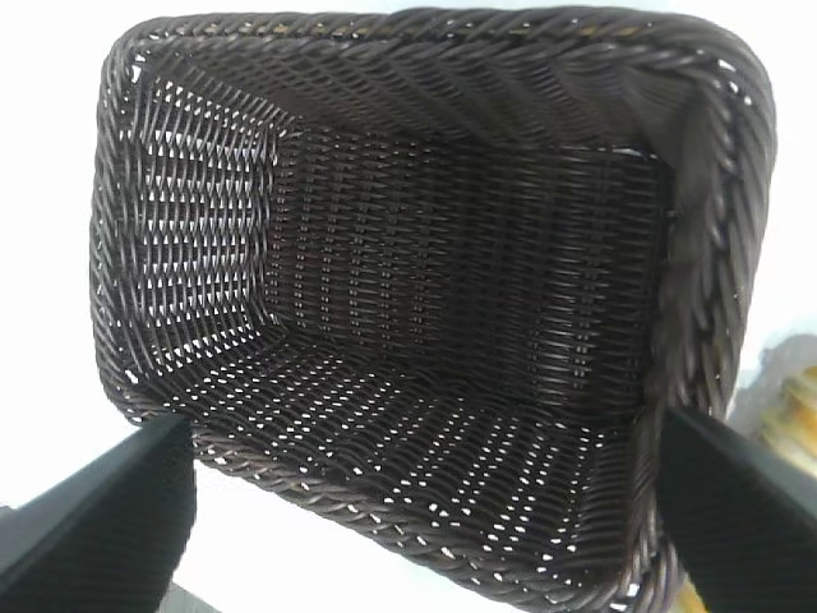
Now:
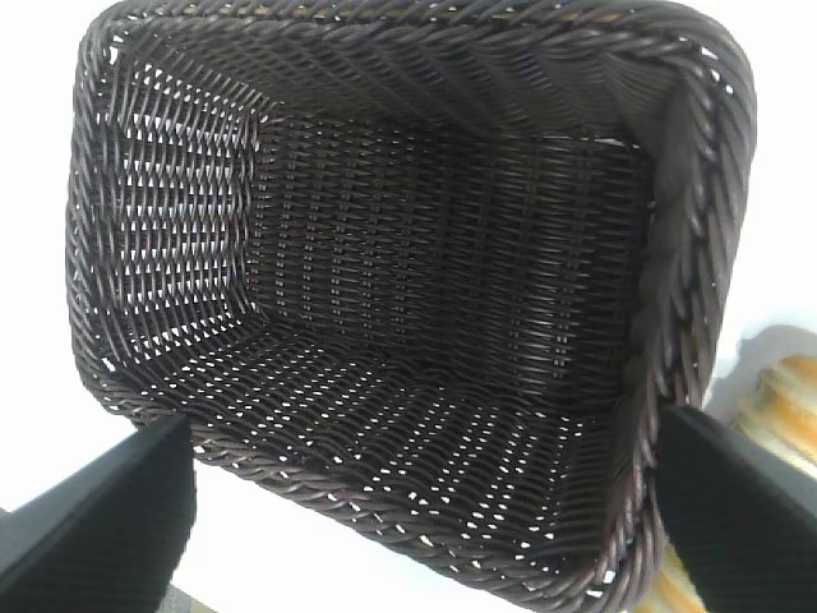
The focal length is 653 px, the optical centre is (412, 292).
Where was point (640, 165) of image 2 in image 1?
[658, 175]
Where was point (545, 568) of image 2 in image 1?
[568, 581]
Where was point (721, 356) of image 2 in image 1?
[744, 367]
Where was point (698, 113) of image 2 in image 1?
[717, 124]
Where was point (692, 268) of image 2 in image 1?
[713, 279]
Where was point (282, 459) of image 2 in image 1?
[303, 470]
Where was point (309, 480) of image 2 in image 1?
[330, 492]
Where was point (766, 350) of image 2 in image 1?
[790, 360]
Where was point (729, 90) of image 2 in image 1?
[748, 101]
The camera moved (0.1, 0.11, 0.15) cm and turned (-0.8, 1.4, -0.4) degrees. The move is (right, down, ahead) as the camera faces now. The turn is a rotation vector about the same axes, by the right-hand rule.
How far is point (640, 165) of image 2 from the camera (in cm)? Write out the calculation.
Same point in image 1: (658, 175)
Lens distortion: small
Without the rotation = (658, 175) rotated by (0.8, -1.4, 0.4) degrees = (641, 168)
Parallax in y = 168 - 165 = 3 px, too small to triangulate
Depth: about 29.2 cm
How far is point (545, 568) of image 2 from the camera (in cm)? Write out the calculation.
Same point in image 1: (568, 581)
Lens distortion: small
Without the rotation = (568, 581) rotated by (0.8, -1.4, 0.4) degrees = (548, 570)
Parallax in x = 548 - 545 = 3 px, too small to triangulate
Depth: about 20.0 cm
